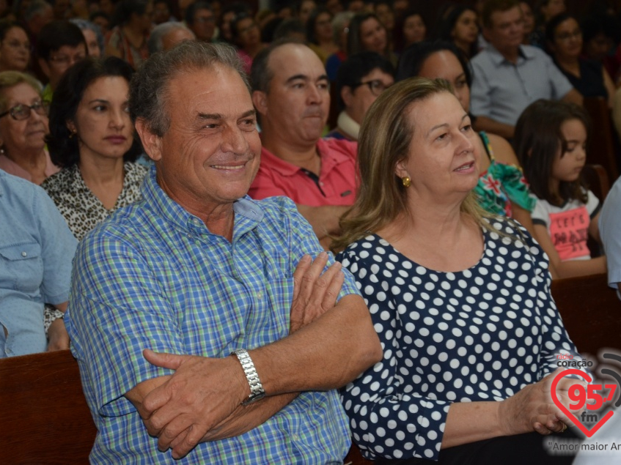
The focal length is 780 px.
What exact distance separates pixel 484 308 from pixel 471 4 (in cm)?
881

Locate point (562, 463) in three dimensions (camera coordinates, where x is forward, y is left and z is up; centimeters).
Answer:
(173, -56, -52)

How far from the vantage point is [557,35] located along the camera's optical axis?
20.4 ft

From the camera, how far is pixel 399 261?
2025mm

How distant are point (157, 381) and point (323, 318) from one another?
38 cm

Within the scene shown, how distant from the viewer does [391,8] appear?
8.40m

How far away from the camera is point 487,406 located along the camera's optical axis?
72.4 inches

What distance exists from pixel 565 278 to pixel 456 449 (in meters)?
0.75

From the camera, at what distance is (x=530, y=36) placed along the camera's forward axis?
7.53 m

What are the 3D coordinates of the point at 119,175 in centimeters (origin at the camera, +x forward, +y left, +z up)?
(296, 73, 22)

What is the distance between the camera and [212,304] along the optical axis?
5.36 ft

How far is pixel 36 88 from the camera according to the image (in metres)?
3.32

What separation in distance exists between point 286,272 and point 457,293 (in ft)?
1.65

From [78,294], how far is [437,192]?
1.00 metres

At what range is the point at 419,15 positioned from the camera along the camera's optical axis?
8.04 meters

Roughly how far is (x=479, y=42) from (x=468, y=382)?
5.27m

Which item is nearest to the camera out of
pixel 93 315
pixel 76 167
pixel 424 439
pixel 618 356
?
pixel 93 315

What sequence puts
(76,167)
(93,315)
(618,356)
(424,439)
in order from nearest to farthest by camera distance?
(93,315), (424,439), (618,356), (76,167)

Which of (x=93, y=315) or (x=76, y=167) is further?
(x=76, y=167)

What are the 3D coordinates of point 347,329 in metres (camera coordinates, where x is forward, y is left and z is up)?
(1.66, -0.08, -0.21)

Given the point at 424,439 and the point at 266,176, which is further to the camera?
the point at 266,176

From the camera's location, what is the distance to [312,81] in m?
3.22

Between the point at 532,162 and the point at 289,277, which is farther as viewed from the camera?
the point at 532,162
